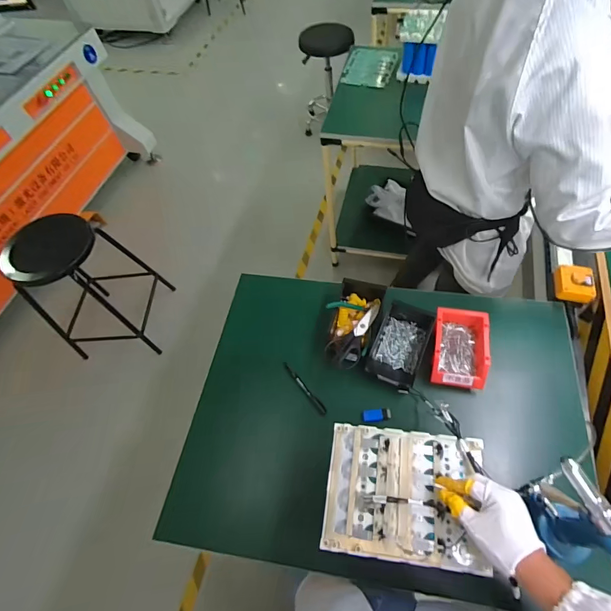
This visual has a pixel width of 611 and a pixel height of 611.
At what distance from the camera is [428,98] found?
847 mm

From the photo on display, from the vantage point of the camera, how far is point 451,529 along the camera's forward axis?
53.1 cm

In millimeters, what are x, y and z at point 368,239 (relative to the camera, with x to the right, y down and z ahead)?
(350, -356, 1947)

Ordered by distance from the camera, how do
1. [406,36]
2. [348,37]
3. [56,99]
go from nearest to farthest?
[406,36] < [56,99] < [348,37]

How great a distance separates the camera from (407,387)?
2.485ft

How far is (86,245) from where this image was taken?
5.139 feet

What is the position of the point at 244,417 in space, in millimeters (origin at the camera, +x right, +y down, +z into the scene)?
(-126, 238, 799)

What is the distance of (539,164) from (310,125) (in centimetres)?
225.1

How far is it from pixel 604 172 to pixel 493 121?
0.206 m

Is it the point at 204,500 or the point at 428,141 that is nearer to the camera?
the point at 204,500

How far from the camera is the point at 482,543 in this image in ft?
1.527

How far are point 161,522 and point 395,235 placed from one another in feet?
5.571

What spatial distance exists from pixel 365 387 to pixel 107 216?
231.5cm

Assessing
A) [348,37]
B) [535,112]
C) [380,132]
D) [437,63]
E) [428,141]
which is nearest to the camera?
[535,112]

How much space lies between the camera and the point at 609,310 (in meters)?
0.786

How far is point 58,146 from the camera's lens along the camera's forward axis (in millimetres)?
1931

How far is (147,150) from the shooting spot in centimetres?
241.1

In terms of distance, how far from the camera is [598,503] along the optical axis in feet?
1.393

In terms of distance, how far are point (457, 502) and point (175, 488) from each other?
531mm

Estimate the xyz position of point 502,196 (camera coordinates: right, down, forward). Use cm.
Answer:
(44.1, -24.4, 77.9)

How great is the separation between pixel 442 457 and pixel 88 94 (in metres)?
2.430

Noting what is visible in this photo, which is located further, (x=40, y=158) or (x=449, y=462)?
(x=40, y=158)

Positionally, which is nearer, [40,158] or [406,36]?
[406,36]
